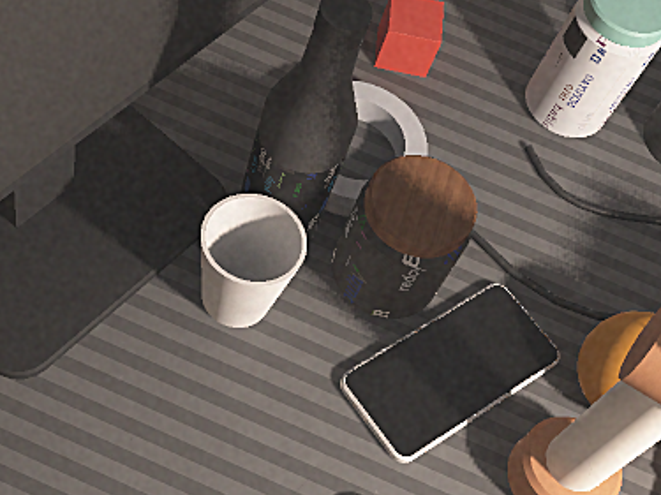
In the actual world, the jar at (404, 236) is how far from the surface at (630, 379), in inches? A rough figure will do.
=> 7 inches
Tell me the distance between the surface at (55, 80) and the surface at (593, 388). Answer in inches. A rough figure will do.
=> 16 inches
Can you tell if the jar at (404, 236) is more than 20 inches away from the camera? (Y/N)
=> Y
